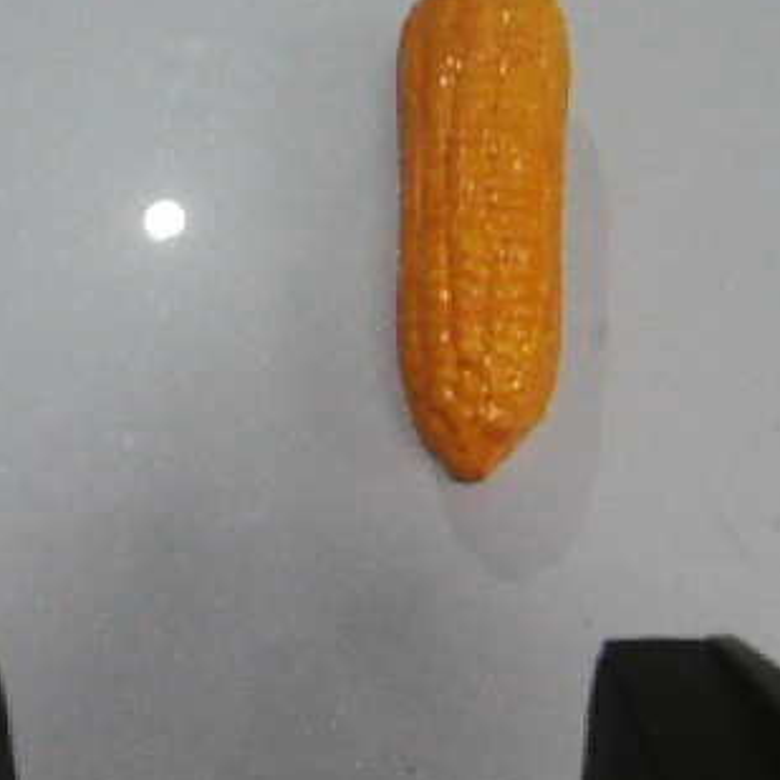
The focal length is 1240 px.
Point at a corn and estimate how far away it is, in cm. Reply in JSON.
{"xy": [485, 66], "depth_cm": 29.9}
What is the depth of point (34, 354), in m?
0.336
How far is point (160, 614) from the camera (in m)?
0.304
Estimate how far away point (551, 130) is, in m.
0.298
